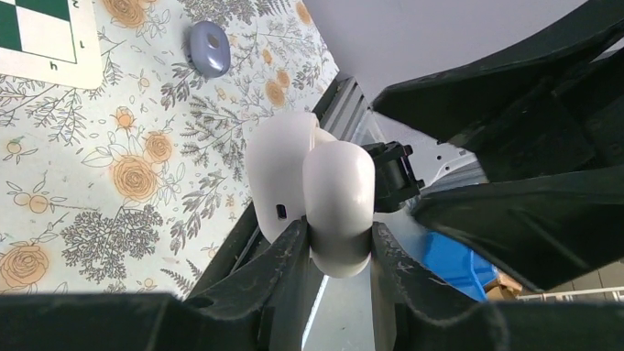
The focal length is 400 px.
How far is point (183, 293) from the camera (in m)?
0.355
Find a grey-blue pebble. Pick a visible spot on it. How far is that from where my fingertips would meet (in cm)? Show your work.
Where the fingertips would meet: pixel (337, 229), depth ~ 14.9 cm
Grey-blue pebble: pixel (211, 49), depth ~ 42.8 cm
Ahead = object depth - fingertip depth = 42.8 - 14.9 = 27.9 cm
Right of the fingertips ~ -14.2 cm
Down from the fingertips ~ -16.1 cm
Total distance = sqrt(ahead**2 + right**2 + down**2) = sqrt(27.9**2 + (-14.2)**2 + (-16.1)**2) = 35.2 cm
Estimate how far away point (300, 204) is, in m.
0.137
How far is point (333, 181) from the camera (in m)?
0.121
